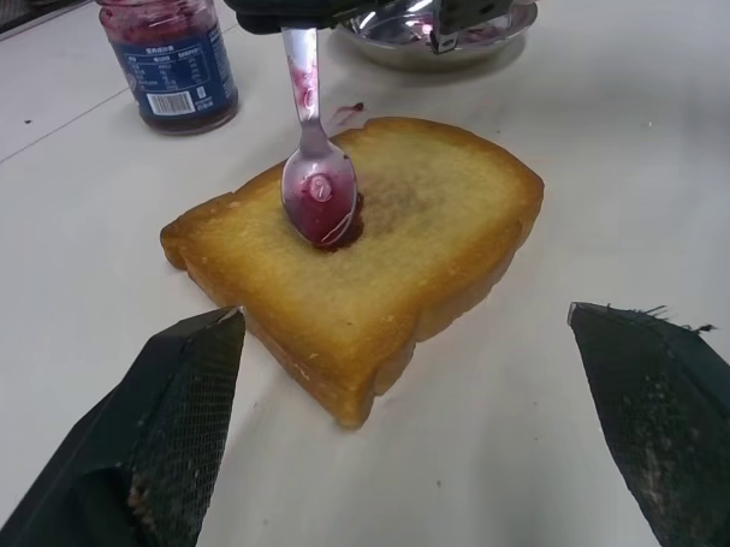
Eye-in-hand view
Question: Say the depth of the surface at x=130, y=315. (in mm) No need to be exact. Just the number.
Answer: 189

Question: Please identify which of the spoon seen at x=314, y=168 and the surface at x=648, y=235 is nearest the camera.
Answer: spoon seen at x=314, y=168

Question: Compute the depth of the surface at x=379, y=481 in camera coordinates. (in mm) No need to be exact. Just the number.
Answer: 140

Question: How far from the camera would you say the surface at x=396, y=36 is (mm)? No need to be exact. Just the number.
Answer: 334

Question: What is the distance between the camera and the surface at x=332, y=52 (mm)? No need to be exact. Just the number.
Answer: 338

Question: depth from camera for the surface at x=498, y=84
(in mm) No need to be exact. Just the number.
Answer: 295

